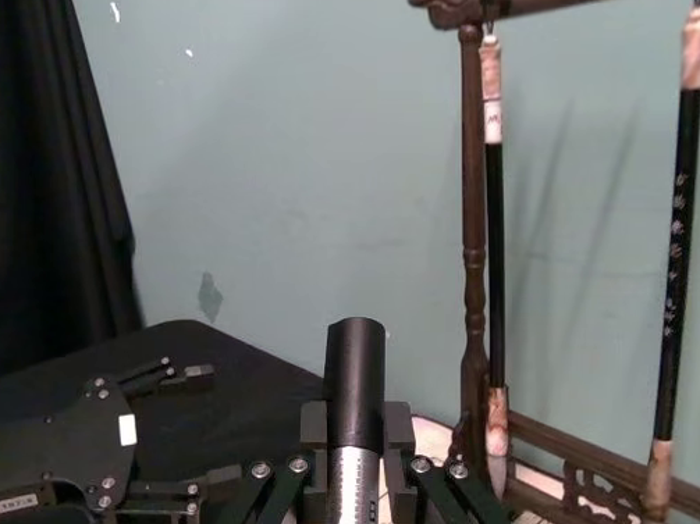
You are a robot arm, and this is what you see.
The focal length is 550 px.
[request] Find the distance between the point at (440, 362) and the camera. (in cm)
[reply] 49 cm
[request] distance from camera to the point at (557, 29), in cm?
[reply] 34 cm
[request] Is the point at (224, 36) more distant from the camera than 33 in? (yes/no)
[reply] No
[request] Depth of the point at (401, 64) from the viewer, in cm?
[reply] 44 cm
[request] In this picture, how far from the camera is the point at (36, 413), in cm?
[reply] 58 cm
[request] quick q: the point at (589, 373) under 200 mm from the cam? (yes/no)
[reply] No
